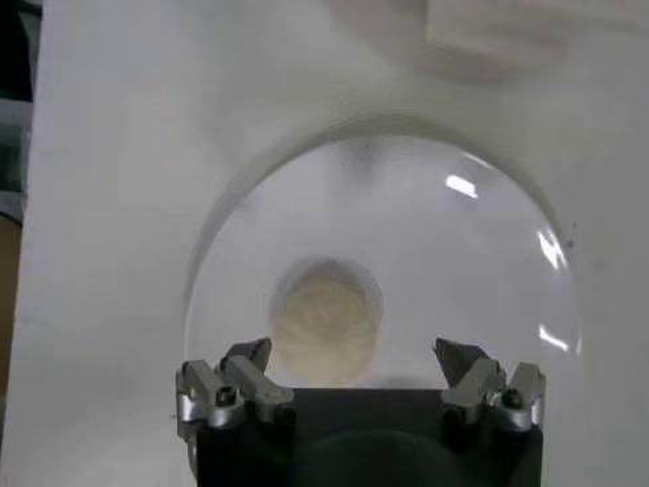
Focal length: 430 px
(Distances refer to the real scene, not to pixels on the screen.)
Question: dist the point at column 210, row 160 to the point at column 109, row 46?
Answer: They're about 111 millimeters apart.

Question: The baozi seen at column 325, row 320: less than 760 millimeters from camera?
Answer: Yes

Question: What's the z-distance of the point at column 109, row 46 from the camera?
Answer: Roughly 323 millimeters from the viewpoint.

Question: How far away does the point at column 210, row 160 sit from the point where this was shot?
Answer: Its depth is about 330 millimeters.

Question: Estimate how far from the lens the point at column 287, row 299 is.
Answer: The point at column 287, row 299 sits about 333 millimeters away.

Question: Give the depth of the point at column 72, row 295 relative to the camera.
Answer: 322 millimeters from the camera.

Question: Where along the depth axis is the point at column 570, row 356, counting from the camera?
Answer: Somewhere near 362 millimeters.

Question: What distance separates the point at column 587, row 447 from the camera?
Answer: 368 millimeters or so.

